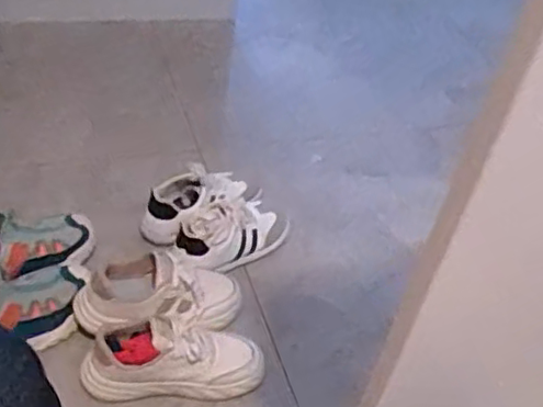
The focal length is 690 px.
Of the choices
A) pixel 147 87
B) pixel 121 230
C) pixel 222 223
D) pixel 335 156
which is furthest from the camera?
pixel 147 87

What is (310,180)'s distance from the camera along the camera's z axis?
1423mm

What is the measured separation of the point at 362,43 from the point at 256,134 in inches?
14.03

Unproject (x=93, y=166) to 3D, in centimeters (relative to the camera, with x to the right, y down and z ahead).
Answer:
(-34.0, -7.1, 130.3)

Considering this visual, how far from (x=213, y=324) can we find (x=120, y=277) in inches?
6.04

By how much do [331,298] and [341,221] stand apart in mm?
179

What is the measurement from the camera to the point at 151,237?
1.15 m

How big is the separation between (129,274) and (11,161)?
1.634ft

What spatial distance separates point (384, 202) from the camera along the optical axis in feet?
4.18

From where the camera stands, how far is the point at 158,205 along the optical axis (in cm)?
112.8

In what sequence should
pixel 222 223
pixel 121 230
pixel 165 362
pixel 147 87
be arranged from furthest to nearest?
pixel 147 87 > pixel 121 230 > pixel 222 223 > pixel 165 362

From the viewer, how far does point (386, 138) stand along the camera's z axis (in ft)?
4.72

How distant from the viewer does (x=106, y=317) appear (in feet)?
3.09

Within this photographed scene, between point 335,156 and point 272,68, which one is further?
point 272,68

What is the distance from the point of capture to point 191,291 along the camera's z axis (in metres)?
0.97

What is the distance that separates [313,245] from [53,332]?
45.4 centimetres

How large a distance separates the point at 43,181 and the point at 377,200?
63.1 cm

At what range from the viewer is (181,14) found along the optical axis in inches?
77.27

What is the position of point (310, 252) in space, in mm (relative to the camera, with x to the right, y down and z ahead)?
(66, 84, 1168)

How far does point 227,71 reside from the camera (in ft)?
5.57

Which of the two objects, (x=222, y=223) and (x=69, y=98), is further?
(x=69, y=98)

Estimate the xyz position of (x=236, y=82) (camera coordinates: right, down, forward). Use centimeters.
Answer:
(-8.6, -29.2, 168.0)

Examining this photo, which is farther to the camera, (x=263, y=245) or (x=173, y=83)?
(x=173, y=83)
